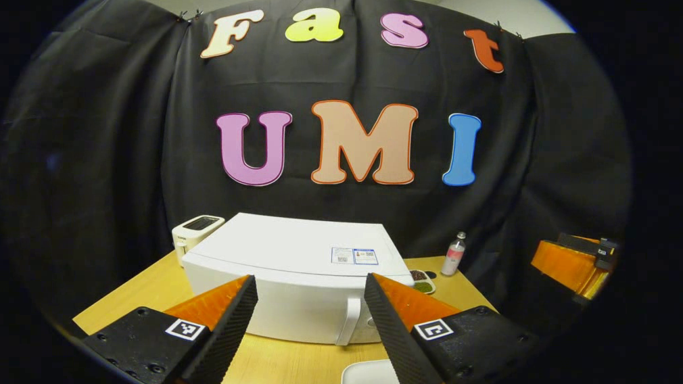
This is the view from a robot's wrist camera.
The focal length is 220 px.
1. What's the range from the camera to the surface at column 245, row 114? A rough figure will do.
27 inches
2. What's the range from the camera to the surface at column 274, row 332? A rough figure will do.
13 inches
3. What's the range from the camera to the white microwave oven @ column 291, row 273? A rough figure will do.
12 inches
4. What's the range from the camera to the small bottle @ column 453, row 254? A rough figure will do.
24 inches
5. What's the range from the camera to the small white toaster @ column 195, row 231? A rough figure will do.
21 inches
